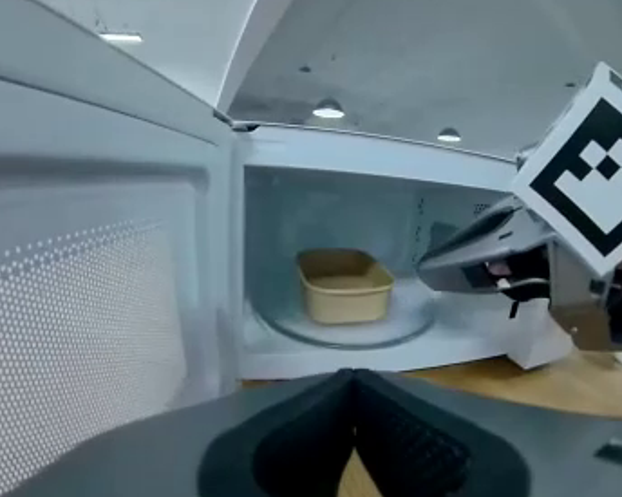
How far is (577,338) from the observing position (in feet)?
0.359

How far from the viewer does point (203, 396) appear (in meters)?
0.184

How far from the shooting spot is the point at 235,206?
216 mm

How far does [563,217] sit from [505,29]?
4144mm

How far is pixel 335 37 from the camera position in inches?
126.53

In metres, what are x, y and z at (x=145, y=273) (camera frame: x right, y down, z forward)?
(-0.082, 0.013, 0.127)

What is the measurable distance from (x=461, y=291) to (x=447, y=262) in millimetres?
27

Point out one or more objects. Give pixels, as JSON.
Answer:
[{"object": "tan food container", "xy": [344, 284]}]

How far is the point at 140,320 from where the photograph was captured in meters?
0.123

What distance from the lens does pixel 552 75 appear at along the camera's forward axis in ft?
9.019

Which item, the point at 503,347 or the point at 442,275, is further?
the point at 503,347

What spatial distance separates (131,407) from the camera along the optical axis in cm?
11.1

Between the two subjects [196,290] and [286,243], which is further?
[286,243]

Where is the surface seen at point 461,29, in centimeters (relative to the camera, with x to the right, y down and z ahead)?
(184.7, -280.1, 252.5)

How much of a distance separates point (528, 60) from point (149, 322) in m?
4.895

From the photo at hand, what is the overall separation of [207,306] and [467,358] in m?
0.293

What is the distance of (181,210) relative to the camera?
15.1cm

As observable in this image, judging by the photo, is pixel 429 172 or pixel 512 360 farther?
pixel 512 360
